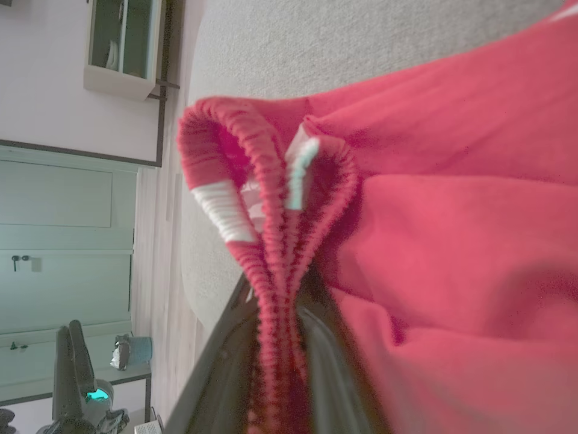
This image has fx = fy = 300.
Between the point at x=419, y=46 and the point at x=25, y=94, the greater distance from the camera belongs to the point at x=25, y=94.
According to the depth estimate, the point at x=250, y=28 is 1.0 feet from the camera.
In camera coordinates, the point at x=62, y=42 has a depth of 5.8 feet.
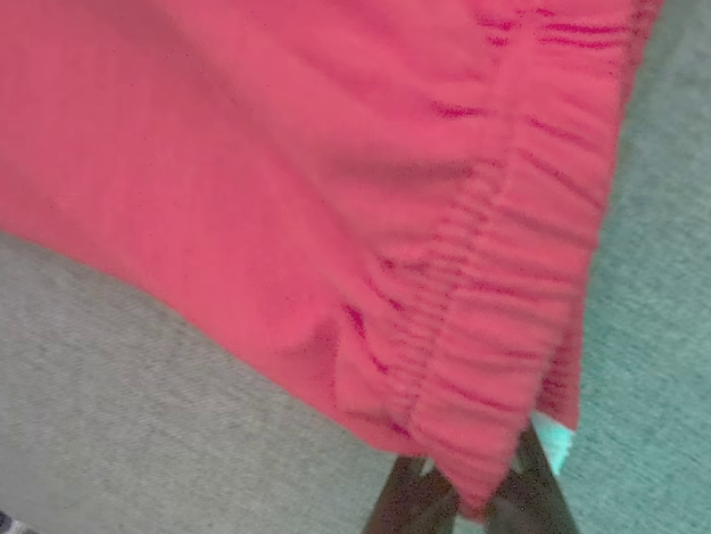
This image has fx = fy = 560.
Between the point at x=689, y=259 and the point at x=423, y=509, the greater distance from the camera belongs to the point at x=689, y=259.
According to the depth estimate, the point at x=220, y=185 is 0.4 feet from the camera.
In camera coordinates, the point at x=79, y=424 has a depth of 0.5 feet.
